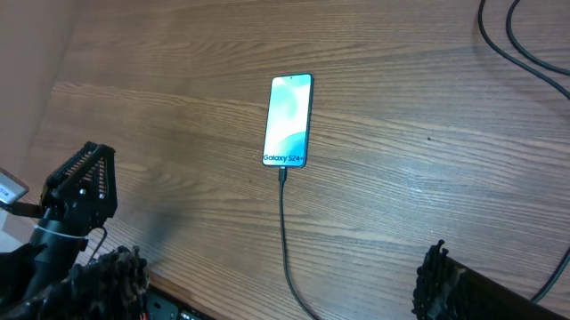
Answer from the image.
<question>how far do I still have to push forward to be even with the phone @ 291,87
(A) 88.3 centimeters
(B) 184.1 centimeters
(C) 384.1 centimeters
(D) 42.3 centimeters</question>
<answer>(D)</answer>
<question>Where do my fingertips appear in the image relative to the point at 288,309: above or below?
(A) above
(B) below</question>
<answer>(A)</answer>
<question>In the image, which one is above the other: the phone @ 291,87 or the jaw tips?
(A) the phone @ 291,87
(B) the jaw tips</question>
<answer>(A)</answer>
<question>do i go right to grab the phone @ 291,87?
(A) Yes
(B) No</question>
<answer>(A)</answer>
